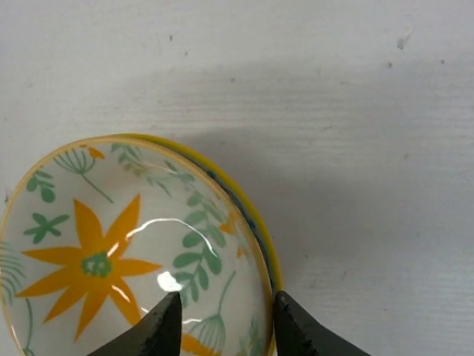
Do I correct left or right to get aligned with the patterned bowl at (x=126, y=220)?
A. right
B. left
B
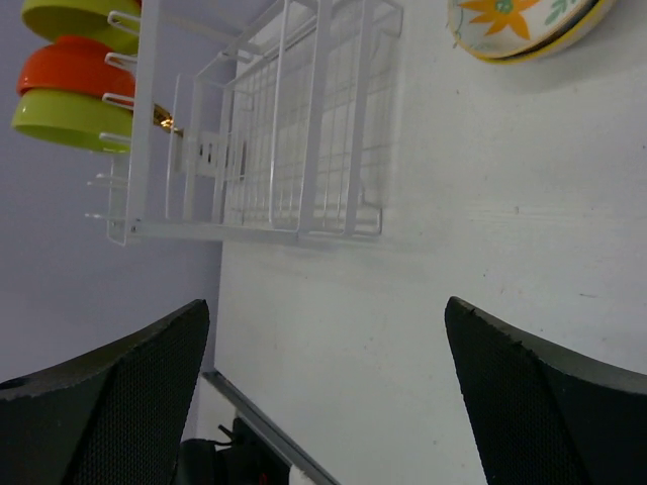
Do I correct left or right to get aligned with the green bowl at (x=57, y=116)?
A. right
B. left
B
